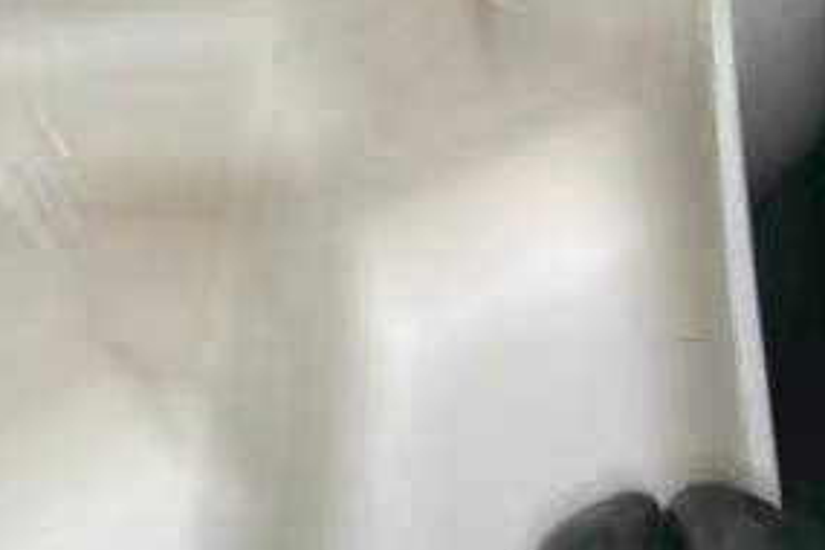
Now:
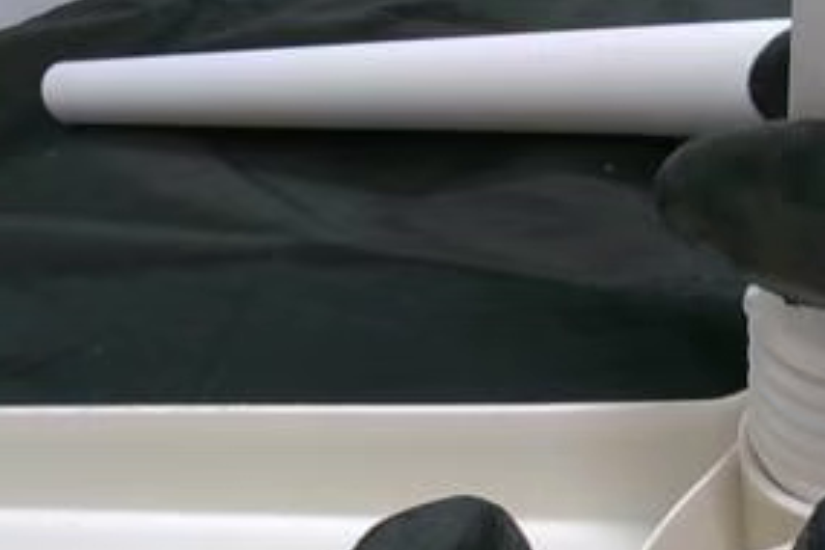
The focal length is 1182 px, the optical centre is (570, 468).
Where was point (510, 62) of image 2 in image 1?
out of view
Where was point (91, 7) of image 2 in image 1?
out of view
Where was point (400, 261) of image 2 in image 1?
out of view
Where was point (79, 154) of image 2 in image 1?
out of view
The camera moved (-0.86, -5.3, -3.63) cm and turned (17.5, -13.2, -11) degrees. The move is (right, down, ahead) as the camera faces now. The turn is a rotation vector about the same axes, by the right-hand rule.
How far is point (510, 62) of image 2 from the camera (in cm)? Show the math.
In image 1: out of view, so can't triangulate
Estimated depth ≈ 37.6 cm
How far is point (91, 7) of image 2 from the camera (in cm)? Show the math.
In image 1: out of view, so can't triangulate
Estimated depth ≈ 57.6 cm
